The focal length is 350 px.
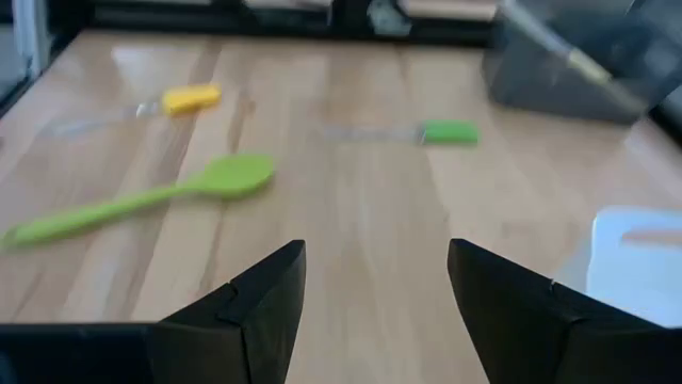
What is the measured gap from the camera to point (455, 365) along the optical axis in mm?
222

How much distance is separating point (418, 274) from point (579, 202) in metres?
0.185

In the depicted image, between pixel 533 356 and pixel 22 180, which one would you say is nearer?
pixel 533 356

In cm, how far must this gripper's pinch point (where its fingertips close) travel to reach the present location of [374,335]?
14.3

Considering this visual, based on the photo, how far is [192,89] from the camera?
1.232 feet

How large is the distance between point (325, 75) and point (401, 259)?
26.3 centimetres

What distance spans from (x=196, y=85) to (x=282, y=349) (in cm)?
38.2

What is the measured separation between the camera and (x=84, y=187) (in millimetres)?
290

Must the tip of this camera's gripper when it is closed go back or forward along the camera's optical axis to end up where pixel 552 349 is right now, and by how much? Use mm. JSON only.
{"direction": "back", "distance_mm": 48}

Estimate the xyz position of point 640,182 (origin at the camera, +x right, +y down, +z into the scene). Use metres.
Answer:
(0.303, -0.012, 0.349)

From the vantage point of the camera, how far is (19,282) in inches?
9.20

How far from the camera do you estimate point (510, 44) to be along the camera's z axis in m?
0.372

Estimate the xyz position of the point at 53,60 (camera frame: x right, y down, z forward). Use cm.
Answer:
(-34.2, -15.8, 40.4)

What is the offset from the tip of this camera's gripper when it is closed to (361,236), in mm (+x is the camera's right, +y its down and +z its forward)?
(4, 15, 171)

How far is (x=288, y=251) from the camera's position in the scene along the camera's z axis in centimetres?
9.6

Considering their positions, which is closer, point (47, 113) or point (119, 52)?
point (47, 113)

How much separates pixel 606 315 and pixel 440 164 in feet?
0.951

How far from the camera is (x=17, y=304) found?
224 millimetres

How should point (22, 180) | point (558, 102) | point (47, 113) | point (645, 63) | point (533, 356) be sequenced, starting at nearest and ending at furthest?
point (533, 356)
point (22, 180)
point (47, 113)
point (558, 102)
point (645, 63)

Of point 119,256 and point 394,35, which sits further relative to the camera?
point 394,35

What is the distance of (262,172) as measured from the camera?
11.85 inches

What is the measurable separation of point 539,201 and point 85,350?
0.354 m

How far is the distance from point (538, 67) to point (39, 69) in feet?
1.804

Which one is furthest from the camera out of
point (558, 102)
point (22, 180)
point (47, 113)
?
point (558, 102)

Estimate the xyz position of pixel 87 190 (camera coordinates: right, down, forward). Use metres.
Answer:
(-0.215, -0.004, 0.287)

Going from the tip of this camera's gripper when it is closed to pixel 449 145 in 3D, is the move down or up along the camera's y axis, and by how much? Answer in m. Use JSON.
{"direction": "up", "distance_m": 0.070}

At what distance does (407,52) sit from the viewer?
480 mm
